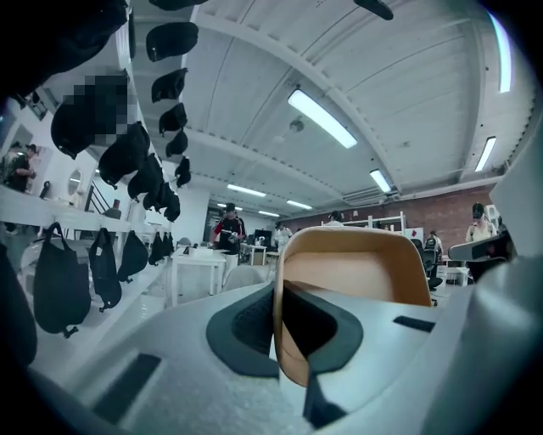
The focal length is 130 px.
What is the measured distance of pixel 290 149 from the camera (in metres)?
2.544

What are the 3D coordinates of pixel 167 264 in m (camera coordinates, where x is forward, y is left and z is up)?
(1.233, 1.290, -0.561)

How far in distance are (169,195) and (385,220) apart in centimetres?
484.8

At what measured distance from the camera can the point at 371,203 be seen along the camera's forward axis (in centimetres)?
393.0

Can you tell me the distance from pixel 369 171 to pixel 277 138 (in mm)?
2532

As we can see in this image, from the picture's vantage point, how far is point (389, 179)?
285.2 centimetres

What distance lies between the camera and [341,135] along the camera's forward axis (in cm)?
152.4

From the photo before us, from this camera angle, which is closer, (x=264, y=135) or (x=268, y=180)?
(x=264, y=135)

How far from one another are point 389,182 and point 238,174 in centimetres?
455.1

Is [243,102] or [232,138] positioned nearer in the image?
[243,102]

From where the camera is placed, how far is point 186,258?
118.7cm

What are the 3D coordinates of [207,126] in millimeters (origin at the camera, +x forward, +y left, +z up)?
(1939, 1258, 1712)

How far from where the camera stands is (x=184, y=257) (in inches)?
47.78

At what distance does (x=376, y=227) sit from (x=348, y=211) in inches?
52.32

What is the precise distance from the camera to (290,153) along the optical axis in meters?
2.648

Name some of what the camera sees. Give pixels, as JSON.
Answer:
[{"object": "container", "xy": [357, 277]}]

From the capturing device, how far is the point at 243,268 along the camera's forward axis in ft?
3.456

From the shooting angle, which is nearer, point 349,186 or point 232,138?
point 232,138
